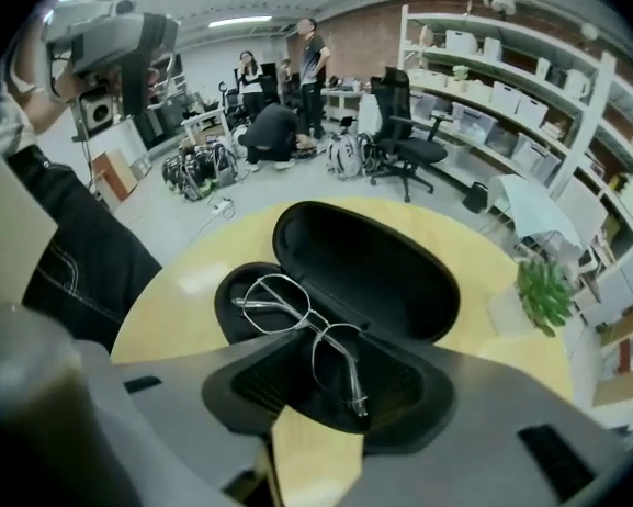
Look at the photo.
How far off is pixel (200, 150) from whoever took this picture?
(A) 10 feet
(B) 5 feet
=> (B) 5 feet
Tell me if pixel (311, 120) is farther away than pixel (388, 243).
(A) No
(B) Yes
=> (B) Yes
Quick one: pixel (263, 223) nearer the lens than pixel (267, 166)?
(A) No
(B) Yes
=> (B) Yes
